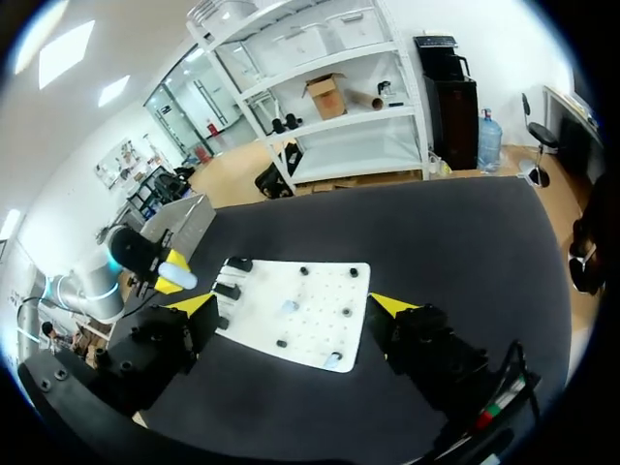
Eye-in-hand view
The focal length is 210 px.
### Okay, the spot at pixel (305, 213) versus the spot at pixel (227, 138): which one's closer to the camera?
The spot at pixel (305, 213).

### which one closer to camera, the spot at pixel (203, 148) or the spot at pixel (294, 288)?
The spot at pixel (294, 288).

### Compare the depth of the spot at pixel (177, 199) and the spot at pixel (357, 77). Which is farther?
The spot at pixel (177, 199).

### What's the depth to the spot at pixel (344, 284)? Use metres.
~0.28 metres.

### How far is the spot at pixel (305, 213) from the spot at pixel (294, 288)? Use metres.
~0.17 metres.

